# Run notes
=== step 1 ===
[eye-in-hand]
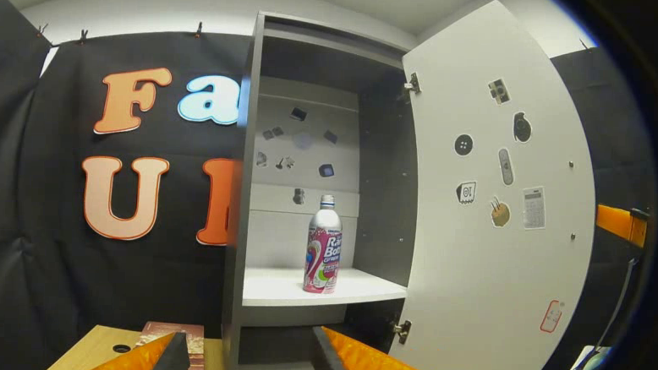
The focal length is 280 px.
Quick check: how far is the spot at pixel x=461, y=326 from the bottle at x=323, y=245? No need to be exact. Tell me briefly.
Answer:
roughly 300 mm
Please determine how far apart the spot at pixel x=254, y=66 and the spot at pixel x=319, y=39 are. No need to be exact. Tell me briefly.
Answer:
roughly 194 mm
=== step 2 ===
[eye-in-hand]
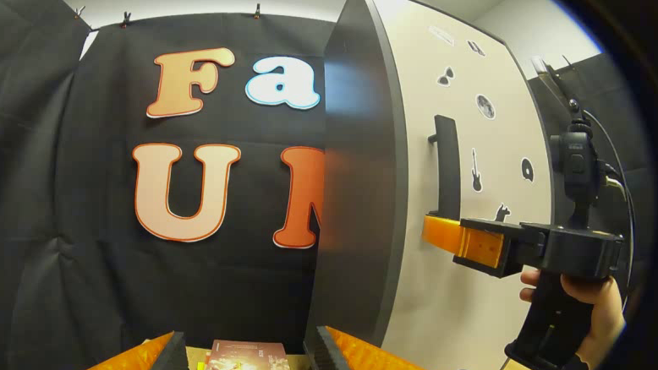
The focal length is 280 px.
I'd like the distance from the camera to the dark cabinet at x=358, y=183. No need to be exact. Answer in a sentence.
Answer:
It's roughly 421 mm from the lens.
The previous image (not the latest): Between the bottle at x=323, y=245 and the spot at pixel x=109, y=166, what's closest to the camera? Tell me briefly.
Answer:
The bottle at x=323, y=245.
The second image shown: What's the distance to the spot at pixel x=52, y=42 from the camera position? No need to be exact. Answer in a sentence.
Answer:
That's 409 mm.
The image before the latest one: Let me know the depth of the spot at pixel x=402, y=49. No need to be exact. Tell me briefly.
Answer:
Roughly 589 mm.
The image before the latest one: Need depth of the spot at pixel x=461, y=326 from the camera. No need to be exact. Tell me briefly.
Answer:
Looks like 353 mm.
